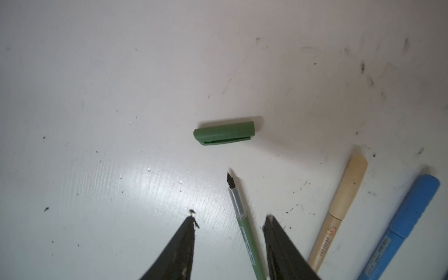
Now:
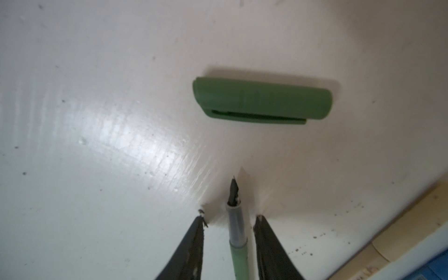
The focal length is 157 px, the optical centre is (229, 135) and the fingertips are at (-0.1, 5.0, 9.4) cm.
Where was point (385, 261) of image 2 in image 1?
[338, 220]
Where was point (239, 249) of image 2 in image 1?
[242, 219]
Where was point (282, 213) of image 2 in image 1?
[260, 196]
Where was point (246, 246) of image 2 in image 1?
[247, 217]
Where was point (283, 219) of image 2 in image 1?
[261, 200]
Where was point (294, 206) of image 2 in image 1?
[265, 190]
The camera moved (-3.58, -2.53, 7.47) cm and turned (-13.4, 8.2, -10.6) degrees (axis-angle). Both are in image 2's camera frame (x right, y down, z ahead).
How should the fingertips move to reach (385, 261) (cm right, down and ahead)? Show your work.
Same point in image 1: (338, 220)
Lens distortion: small
Corrected for the turn = (338, 220) rotated by (13.4, -8.2, 10.6) degrees = (288, 186)
Disparity in x = 288 - 385 = -97 px
Pixels from centre = 288 - 229 = 59 px
Depth = (focal length * move right - pixels from centre * move ahead) / disparity = (157 * (-3.58) - 59 * 7.47) / (-97) = (-562.06 - 440.73) / (-97) = -1002.79 / (-97) = 10.3 cm
Right of the camera ~ 10.2 cm
Down from the camera ~ 7.8 cm
Offset = (right, down, depth) - fingertips = (10.2, 7.8, 10.3) - (-0.1, 5.0, 9.4) = (10.3, 2.8, 0.9) cm
If I closed now, would that point be between the fingertips? no
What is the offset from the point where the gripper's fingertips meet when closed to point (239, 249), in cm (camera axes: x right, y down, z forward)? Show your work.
Same point in image 1: (242, 219)
Lens distortion: small
Corrected for the turn = (242, 219) rotated by (13.4, -8.2, 10.6) degrees = (208, 176)
Disparity in y = 176 - 249 = -73 px
Pixels from centre = 176 - 135 = 41 px
Depth = (focal length * move down - pixels from centre * move ahead) / disparity = (157 * (-2.53) - 41 * 7.47) / (-73) = (-397.21 - 306.27) / (-73) = -703.48 / (-73) = 9.6 cm
Right of the camera ~ 0.6 cm
Down from the camera ~ 6.5 cm
Offset = (right, down, depth) - fingertips = (0.6, 6.5, 9.6) - (-0.1, 5.0, 9.4) = (0.7, 1.5, 0.2) cm
If I closed now, would that point be between the fingertips? maybe
